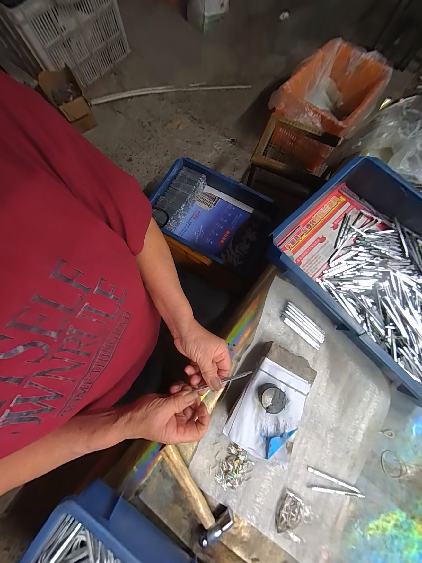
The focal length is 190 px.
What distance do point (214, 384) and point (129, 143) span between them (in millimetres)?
1265

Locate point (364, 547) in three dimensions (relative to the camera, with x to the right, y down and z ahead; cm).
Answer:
(24.7, 42.7, 31.1)

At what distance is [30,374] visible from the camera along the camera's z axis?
0.580ft

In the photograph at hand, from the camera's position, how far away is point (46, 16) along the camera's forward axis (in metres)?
0.761

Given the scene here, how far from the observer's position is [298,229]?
0.417 m

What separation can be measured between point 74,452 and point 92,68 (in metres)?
1.536

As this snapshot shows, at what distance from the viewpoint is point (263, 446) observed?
0.996ft

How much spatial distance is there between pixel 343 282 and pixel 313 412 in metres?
0.250

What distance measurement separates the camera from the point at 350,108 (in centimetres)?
95.3

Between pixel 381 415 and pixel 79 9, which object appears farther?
pixel 79 9

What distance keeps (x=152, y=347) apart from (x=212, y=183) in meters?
0.606

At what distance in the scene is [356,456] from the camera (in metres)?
0.333

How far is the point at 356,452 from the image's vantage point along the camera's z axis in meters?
0.332

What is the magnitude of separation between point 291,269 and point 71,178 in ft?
1.054

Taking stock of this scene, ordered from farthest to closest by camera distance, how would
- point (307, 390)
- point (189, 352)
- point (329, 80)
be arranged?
point (329, 80), point (307, 390), point (189, 352)

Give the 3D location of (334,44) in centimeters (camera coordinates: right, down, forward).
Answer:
(48.1, -92.0, 75.0)

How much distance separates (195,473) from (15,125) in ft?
1.632

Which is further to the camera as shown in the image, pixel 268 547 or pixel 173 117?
pixel 173 117

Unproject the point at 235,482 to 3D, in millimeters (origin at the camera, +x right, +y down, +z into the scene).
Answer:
(41, 343, 330)

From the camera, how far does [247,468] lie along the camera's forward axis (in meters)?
0.335

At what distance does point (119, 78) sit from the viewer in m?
1.057

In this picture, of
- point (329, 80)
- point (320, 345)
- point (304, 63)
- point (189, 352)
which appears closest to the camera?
point (189, 352)
